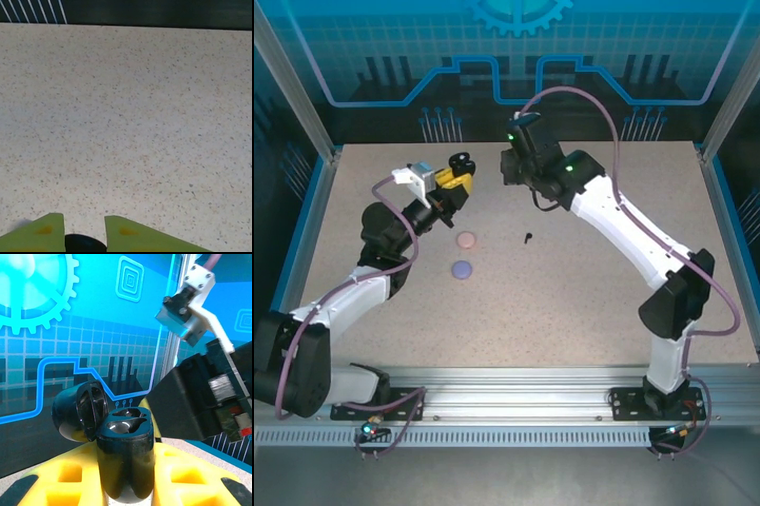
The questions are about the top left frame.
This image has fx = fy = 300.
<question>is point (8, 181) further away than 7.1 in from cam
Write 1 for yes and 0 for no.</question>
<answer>1</answer>
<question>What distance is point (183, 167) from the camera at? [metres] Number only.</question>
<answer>0.404</answer>
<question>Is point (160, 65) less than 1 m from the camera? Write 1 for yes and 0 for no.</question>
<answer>1</answer>
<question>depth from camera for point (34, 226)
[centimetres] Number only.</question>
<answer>8.0</answer>
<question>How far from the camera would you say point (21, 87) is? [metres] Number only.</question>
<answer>0.472</answer>
